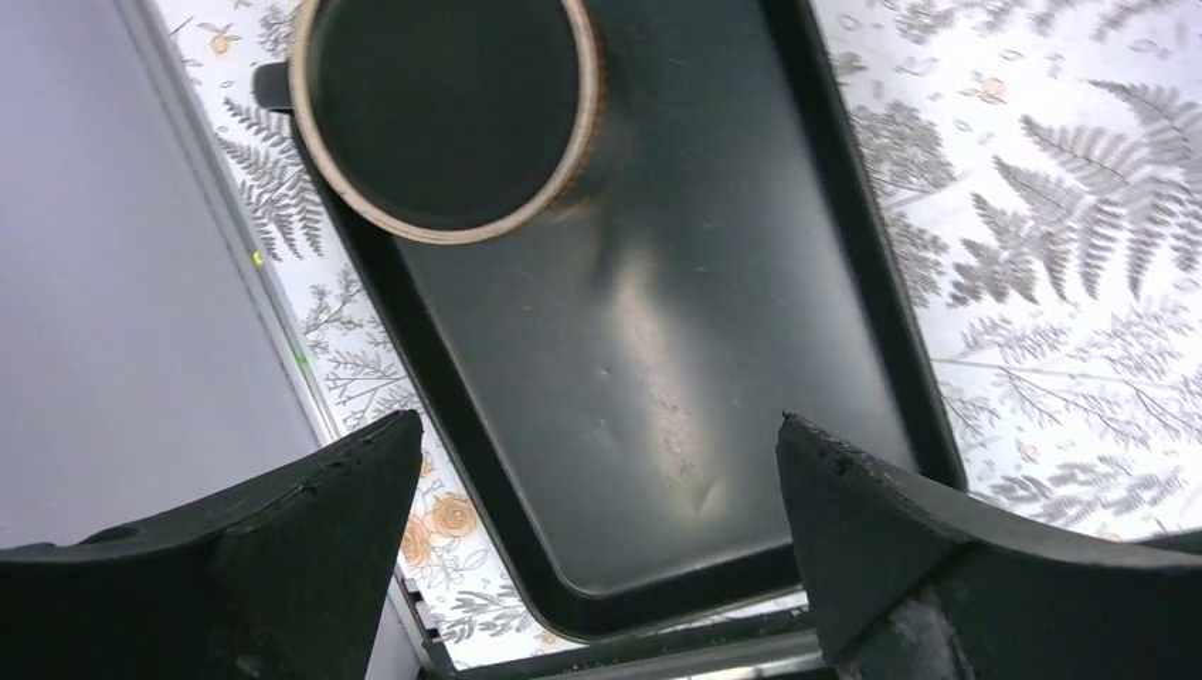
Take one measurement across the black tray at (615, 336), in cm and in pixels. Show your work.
Real size: about 23.9 cm
Opposite edges: (437, 425), (872, 204)
Size in pixels = sqrt((872 - 437)^2 + (425 - 204)^2) = 488 px
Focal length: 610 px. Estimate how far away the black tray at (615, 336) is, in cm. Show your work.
Depth = focal length * real size / size in pixels = 610 * 23.9 / 488 = 29.9 cm
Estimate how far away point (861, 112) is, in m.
0.278
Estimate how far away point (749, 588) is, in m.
0.333
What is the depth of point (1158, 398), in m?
0.293
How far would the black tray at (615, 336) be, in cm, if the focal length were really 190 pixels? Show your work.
Depth = focal length * real size / size in pixels = 190 * 23.9 / 488 = 9.3 cm
